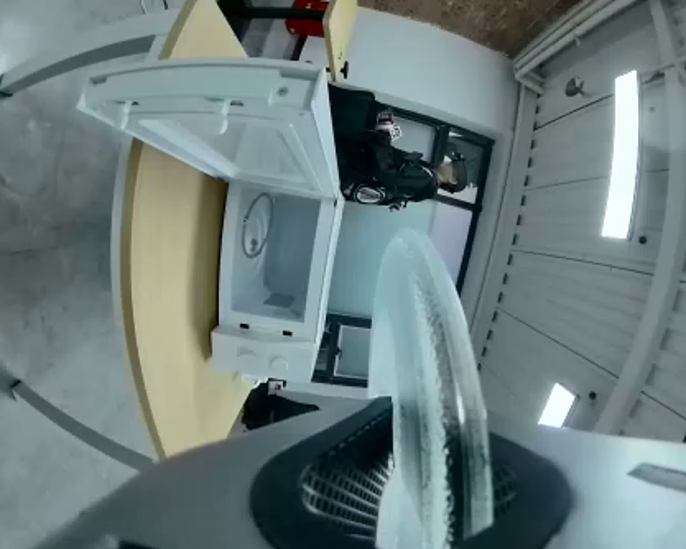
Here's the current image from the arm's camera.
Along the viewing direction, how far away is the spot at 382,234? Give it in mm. 2943 millimeters
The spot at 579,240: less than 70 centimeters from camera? No
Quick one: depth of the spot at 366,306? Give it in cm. 312.0 centimeters
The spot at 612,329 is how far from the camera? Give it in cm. 112.6 centimeters
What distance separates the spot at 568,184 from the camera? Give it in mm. 1708 millimeters
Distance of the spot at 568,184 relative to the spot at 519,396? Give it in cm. 222.5 centimeters
